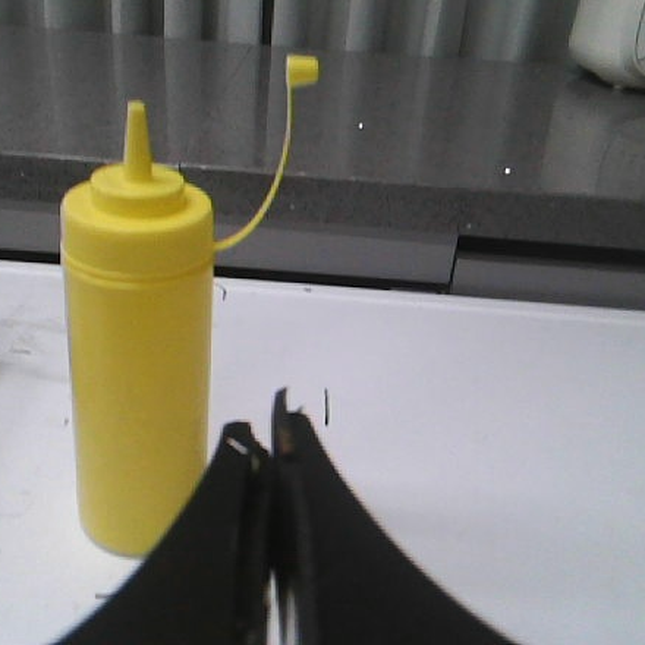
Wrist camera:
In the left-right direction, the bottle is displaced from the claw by 2.0 inches to the left.
